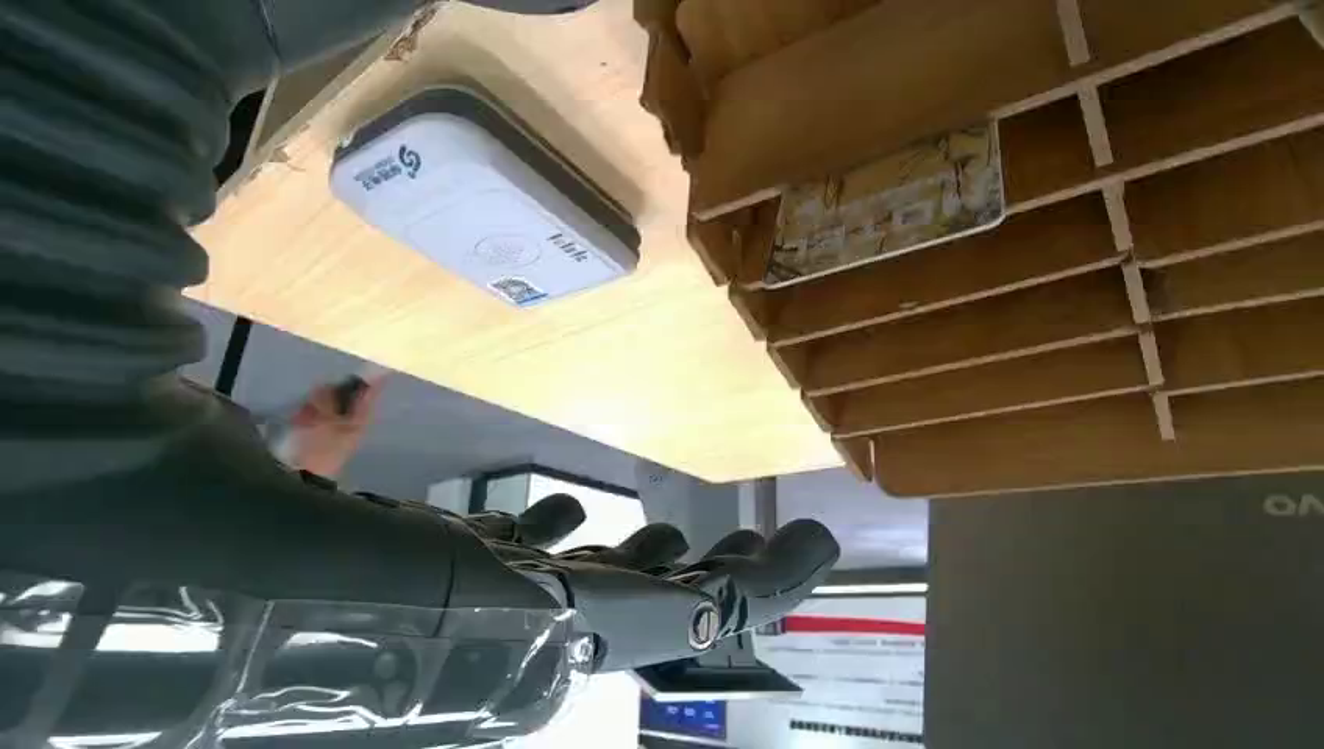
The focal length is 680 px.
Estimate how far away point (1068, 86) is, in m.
0.144
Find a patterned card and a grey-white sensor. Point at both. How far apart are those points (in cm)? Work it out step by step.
Patterned card: at (887, 202), depth: about 15.6 cm
Grey-white sensor: at (483, 202), depth: about 28.1 cm
Gap across the image: about 13.1 cm
Depth gap = 28.1 - 15.6 = 12.5 cm
Total distance = sqrt(gap across the image^2 + depth gap^2) = sqrt(13.1^2 + 12.5^2) = 18.1 cm
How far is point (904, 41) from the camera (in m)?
0.175
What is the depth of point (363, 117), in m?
0.277
